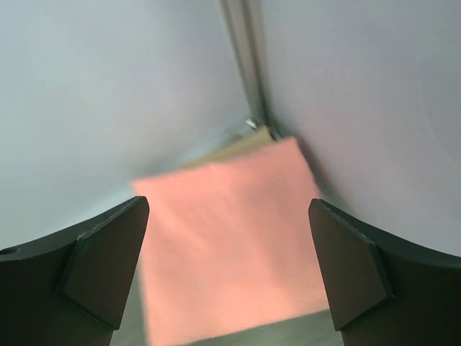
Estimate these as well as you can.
Tell me how much farther the gripper must advance to line up with the fabric at [229, 266].
A: 9.9cm
B: 6.0cm
C: 16.1cm
D: 3.7cm
Answer: B
